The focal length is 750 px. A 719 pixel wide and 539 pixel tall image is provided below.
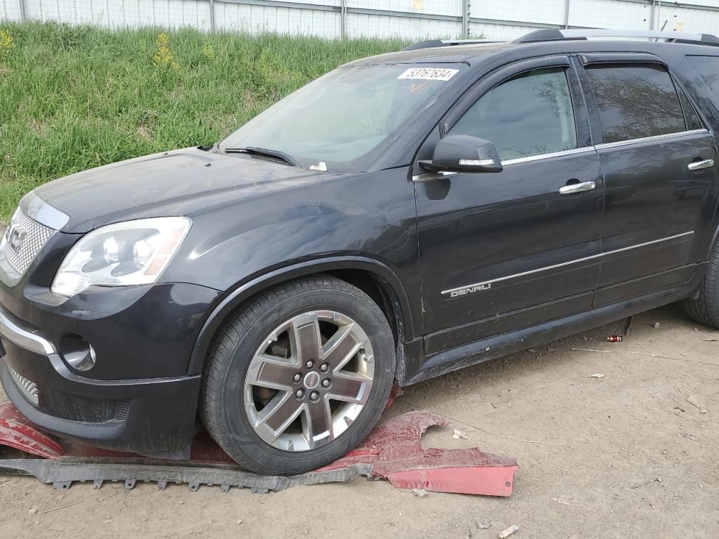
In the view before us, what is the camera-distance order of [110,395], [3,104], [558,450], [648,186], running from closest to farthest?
[110,395] < [558,450] < [648,186] < [3,104]

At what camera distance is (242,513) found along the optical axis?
2.81 meters

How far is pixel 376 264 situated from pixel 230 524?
3.70ft

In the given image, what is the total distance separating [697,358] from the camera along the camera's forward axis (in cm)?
426

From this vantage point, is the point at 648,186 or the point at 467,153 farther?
the point at 648,186

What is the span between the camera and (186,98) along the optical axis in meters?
11.2

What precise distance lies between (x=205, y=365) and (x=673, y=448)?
2055mm

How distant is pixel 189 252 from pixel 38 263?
1.95ft

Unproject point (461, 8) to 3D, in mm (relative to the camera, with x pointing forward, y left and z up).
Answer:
(16636, -2290, 5852)

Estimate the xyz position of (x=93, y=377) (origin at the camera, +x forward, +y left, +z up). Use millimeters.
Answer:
(2716, 947, -386)

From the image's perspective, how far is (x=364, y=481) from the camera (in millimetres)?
3016

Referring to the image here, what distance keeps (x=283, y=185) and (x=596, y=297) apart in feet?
5.99

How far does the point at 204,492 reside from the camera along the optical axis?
116 inches

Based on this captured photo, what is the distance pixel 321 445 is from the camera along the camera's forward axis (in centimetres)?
304

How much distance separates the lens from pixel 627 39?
4.23 meters

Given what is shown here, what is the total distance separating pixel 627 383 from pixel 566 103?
1.51m

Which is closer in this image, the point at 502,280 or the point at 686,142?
the point at 502,280

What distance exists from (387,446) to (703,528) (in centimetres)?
127

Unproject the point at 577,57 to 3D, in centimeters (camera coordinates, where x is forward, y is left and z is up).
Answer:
(384, -114, 111)

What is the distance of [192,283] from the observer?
267cm

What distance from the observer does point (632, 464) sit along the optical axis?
3.13 m

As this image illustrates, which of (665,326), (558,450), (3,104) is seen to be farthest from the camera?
(3,104)
